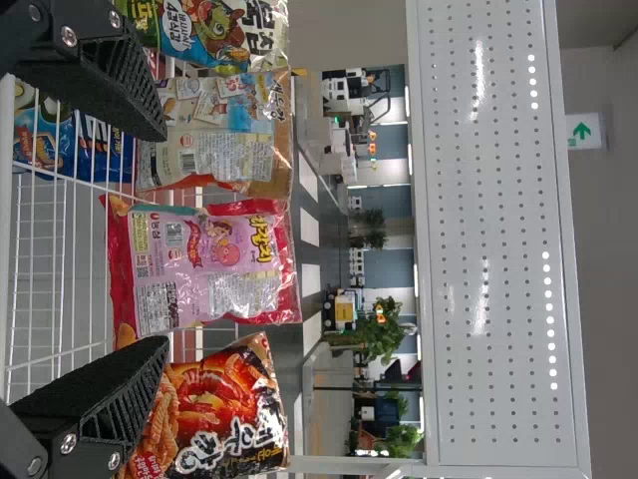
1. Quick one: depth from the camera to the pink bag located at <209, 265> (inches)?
17.8 in from the camera.
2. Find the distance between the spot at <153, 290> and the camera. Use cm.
I'd say 42.4 cm.
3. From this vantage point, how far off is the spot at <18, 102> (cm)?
It's about 45.9 cm away.
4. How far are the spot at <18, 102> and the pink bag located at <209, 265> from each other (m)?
Best guess: 0.299 m.
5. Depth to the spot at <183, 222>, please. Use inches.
It's 17.7 in away.
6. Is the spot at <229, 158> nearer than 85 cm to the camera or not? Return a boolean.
true
